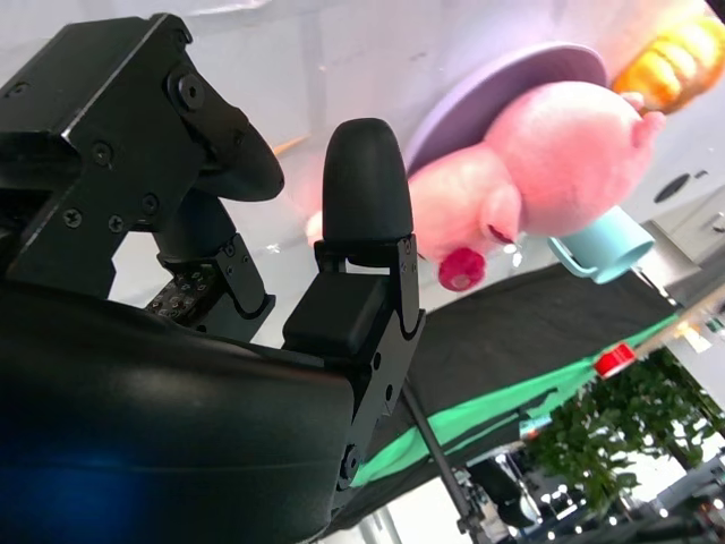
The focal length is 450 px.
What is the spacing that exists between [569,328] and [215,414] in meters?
1.043

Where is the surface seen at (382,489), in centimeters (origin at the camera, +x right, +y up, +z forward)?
(3.8, -49.1, 102.1)

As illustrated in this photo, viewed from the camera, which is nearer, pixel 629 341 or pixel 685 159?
pixel 685 159

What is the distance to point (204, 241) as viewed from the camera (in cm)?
12.6

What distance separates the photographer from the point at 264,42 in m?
0.224

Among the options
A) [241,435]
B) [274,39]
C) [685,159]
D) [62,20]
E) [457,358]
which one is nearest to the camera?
[241,435]

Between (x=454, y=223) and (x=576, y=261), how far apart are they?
28.2cm

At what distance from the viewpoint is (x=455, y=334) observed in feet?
3.015

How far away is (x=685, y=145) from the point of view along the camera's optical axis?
579mm

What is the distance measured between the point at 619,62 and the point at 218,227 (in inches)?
15.36

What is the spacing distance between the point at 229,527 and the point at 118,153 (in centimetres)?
6.0

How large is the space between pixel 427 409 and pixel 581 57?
66.6 cm

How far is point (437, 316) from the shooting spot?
92.9 cm

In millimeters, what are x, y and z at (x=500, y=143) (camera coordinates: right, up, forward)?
(94, 92, 310)

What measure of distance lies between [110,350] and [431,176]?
0.939 ft

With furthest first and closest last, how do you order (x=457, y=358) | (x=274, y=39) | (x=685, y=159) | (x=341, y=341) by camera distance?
(x=457, y=358) → (x=685, y=159) → (x=274, y=39) → (x=341, y=341)

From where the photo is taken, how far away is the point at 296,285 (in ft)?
1.346

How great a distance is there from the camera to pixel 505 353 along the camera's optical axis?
36.49 inches

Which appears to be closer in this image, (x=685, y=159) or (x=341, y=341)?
(x=341, y=341)

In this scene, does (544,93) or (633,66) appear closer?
(544,93)

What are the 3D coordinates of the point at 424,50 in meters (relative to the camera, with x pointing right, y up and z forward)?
(0.036, 0.139, 0.274)

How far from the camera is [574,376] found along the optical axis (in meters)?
1.113

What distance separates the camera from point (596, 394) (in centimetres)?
449.2
